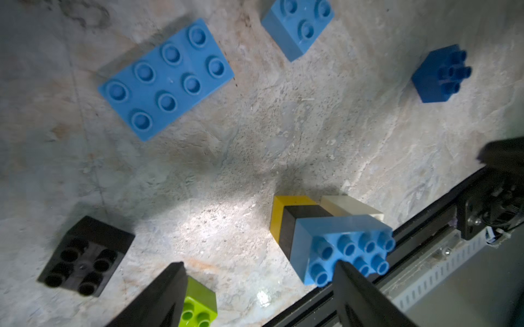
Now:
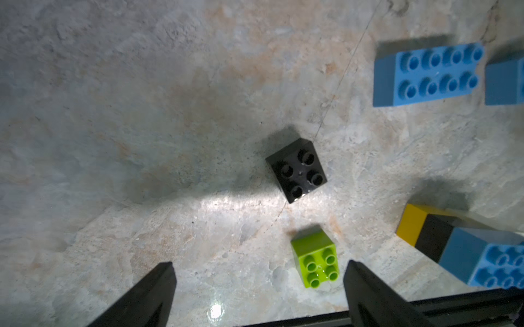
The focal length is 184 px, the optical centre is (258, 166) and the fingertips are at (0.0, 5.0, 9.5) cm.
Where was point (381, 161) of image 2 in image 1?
[205, 181]
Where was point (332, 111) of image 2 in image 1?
[102, 170]
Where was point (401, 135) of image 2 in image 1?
[209, 145]
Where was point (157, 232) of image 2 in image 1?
out of view
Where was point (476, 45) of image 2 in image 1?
[193, 25]
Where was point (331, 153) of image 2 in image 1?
[138, 208]
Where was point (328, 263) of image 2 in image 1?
[200, 322]
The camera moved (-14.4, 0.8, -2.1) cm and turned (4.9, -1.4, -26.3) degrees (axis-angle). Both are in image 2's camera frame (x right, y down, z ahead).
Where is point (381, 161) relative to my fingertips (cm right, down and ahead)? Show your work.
Same point in image 1: (205, 181)
Lens distortion: small
Without the rotation = (205, 181) rotated by (-4.9, 1.4, 26.3) degrees = (205, 172)
Shift in x = 205 − 381 = -176 px
Pixels from centre = 205 − 258 = -53 px
Depth = (focal length × move right − pixels from centre × move ahead) ÷ shift = (184 × (-14.4) − (-53) × (-2.1)) ÷ (-176) = (-2649.6 − 111.3) ÷ (-176) = -2760.9 ÷ (-176) = 15.7 cm
Right of the camera = (x − centre x) × depth ÷ focal length = (381 − 258) × 15.7 ÷ 184 = 10.5 cm
Down from the camera = (y − centre y) × depth ÷ focal length = (161 − 166) × 15.7 ÷ 184 = -0.4 cm
From the fingertips = (right, down, depth) − fingertips = (10.5, -0.4, 15.7) − (0.0, 5.0, 9.5) = (10.5, -5.4, 6.2) cm
Between the fingers? no
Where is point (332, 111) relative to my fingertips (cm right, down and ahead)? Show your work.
Same point in image 1: (102, 170)
Lens distortion: small
Without the rotation = (102, 170) rotated by (-4.9, 1.4, 26.3) degrees = (121, 118)
Shift in x = 121 − 332 = -211 px
Pixels from centre = 121 − 258 = -137 px
Depth = (focal length × move right − pixels from centre × move ahead) ÷ shift = (184 × (-14.4) − (-137) × (-2.1)) ÷ (-211) = (-2649.6 − 287.7) ÷ (-211) = -2937.3 ÷ (-211) = 13.9 cm
Right of the camera ≈ 5.6 cm
Down from the camera ≈ -3.9 cm
From the fingertips = (right, down, depth) − fingertips = (5.6, -3.9, 13.9) − (0.0, 5.0, 9.5) = (5.6, -8.9, 4.4) cm
Between the fingers? no
